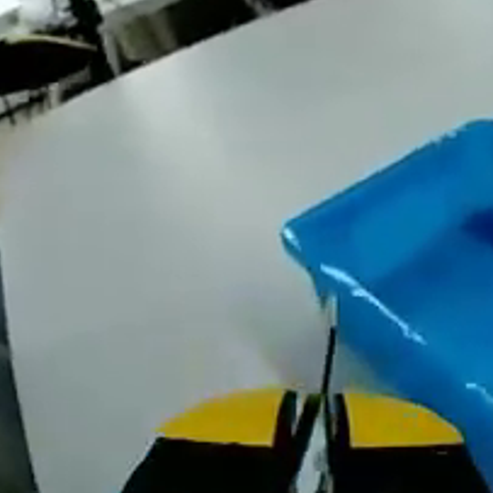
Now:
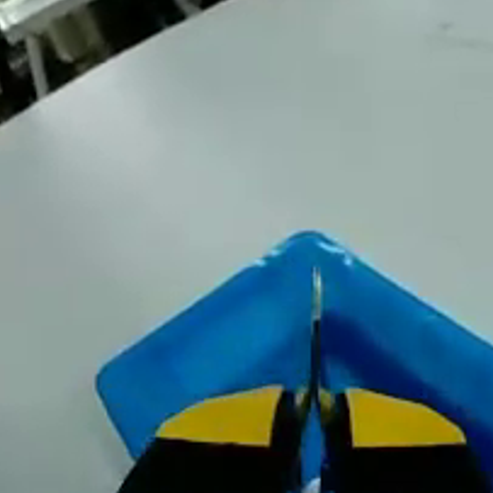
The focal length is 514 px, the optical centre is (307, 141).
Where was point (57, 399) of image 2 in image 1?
[182, 293]
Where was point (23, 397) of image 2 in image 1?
[139, 293]
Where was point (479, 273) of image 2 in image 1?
out of view
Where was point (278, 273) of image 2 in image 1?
[440, 152]
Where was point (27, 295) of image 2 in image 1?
[143, 210]
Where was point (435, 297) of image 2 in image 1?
out of view
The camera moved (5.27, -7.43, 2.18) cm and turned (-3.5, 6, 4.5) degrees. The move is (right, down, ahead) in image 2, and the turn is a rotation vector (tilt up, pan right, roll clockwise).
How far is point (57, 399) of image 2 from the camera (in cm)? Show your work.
In image 1: (182, 293)
Lens distortion: too large to triangulate
Depth ≈ 24.2 cm
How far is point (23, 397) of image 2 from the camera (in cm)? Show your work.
In image 1: (139, 293)
Lens distortion: too large to triangulate
Depth ≈ 24.6 cm
